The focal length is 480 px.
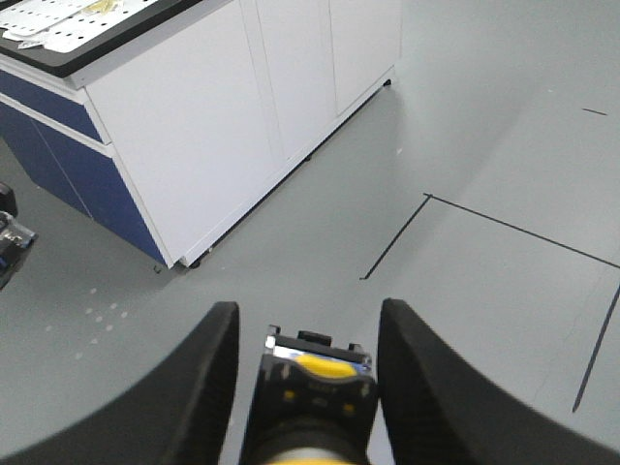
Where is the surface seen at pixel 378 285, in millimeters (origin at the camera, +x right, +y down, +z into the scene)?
(205, 201, 1430)

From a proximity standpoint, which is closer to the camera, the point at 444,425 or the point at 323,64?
the point at 444,425

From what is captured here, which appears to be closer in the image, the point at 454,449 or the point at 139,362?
the point at 454,449

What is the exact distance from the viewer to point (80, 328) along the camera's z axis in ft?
4.710

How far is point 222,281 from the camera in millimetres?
1512

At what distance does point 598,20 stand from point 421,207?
1633 mm

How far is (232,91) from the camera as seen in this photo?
1.387 meters

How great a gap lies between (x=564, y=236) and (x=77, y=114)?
1.398 m

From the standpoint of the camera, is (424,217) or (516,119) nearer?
(424,217)

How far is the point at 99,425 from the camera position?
7.3 cm

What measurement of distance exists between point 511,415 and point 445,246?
149.1 centimetres

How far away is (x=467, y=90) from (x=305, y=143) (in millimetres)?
817

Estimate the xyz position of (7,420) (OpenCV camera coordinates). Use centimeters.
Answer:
(-78.8, 52.9, 125.5)

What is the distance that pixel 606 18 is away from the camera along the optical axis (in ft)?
7.957

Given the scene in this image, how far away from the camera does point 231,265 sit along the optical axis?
1.546 m

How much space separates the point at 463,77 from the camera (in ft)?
7.199

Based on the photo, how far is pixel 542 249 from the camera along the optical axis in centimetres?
146.0
